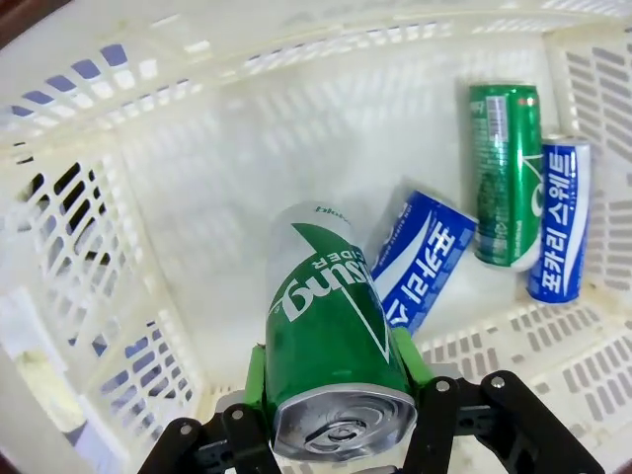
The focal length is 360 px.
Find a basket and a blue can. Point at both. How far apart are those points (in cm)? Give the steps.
Basket: pixel (165, 123), depth ≈ 22.3 cm
Blue can: pixel (427, 242), depth ≈ 22.3 cm
Offset in the image plane ≈ 19.7 cm
Depth offset = 22.3 − 22.3 = 0.0 cm
Total distance = √(offset in the image plane² + depth offset²) = √(19.7² + 0.0²) = 19.7 cm
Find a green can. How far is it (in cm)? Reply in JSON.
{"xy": [504, 109], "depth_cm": 19.5}
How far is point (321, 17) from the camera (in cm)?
12.0
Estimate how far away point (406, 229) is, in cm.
23.1
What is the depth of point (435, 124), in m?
0.238
